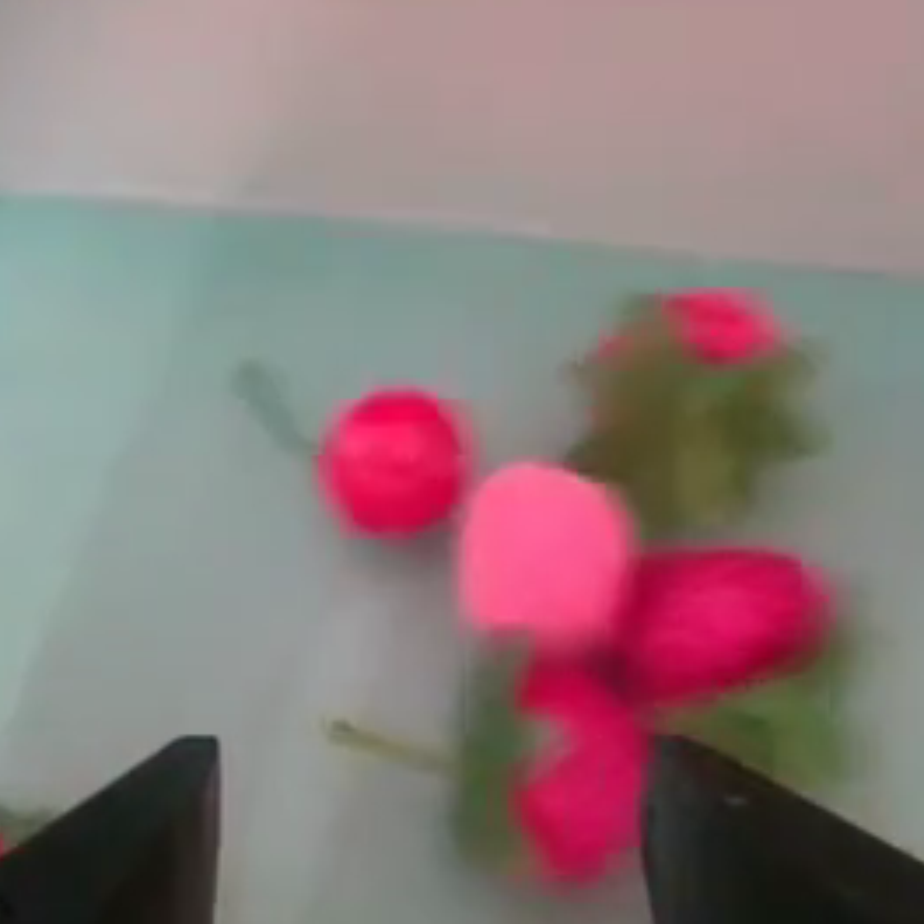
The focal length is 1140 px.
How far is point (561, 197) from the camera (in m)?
0.219
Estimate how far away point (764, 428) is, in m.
0.172
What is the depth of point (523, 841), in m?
0.156
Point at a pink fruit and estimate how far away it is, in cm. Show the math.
Pixel: (726, 617)
Endpoints: (621, 628), (827, 628)
Apparent span = 827 - 621 = 206 px
Physical span ≈ 2.8 cm
Distance from the camera = focal length × physical span / apparent span = 1140 × 2.8 / 206 = 15.5 cm
